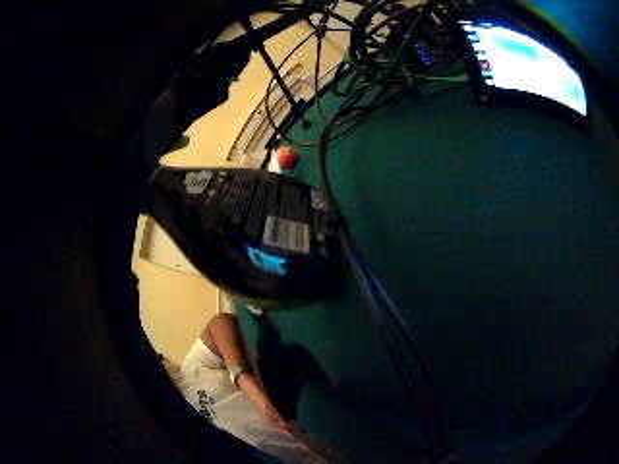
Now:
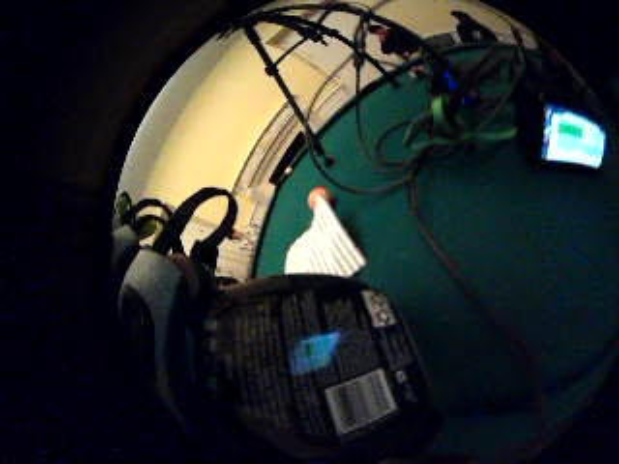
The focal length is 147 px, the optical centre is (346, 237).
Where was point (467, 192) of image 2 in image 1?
[394, 128]
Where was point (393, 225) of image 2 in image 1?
[327, 169]
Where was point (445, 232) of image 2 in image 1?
[363, 169]
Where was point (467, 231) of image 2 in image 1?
[383, 165]
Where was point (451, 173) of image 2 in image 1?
[387, 114]
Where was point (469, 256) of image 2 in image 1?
[379, 190]
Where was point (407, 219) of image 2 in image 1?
[338, 162]
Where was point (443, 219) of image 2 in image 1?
[365, 157]
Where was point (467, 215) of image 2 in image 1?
[387, 149]
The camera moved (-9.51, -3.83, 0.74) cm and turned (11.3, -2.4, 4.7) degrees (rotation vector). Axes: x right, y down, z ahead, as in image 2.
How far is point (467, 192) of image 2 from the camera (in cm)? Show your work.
Same point in image 1: (394, 128)
Lens distortion: too large to triangulate
Depth: about 13.7 cm
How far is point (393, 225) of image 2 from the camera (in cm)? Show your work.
Same point in image 1: (327, 169)
Lens distortion: small
With the camera's turn undone = (327, 169) rotated by (-11.3, 2.4, -4.7) degrees = (330, 203)
Shift in x = 330 - 393 = -63 px
Pixels from centre = 330 - 346 = -16 px
Depth = (focal length * move right - pixels from centre * move ahead) / shift = (147 * (-9.51) - (-16) * 0.74) / (-63) = (-1397.97 - (-11.84)) / (-63) = -1386.13 / (-63) = 22.0 cm
